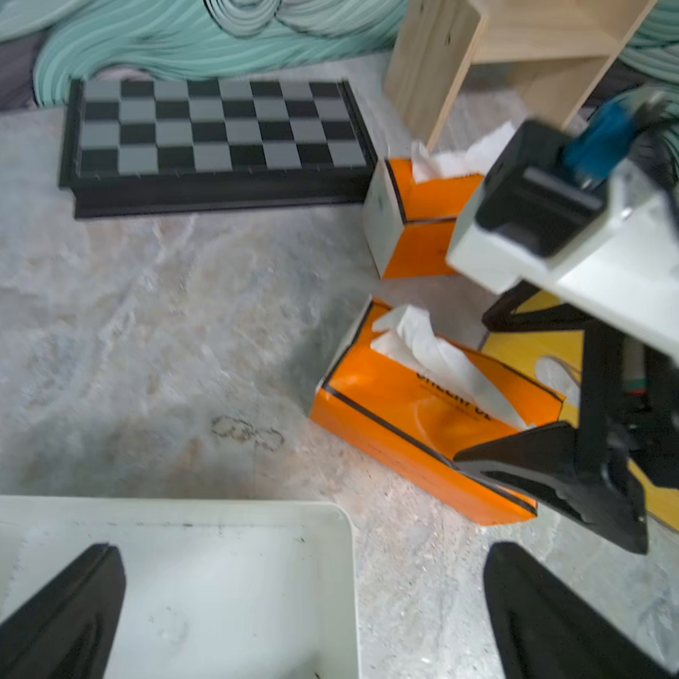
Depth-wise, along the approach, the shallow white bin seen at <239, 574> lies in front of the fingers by 0.11 m.
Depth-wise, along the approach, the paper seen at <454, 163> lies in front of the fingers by 0.31 m.
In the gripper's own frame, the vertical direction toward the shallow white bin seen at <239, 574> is down.
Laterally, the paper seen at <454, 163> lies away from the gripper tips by 0.13 m to the right.
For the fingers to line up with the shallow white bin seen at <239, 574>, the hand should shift 0.04 m to the left.
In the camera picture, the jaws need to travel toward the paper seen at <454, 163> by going up.
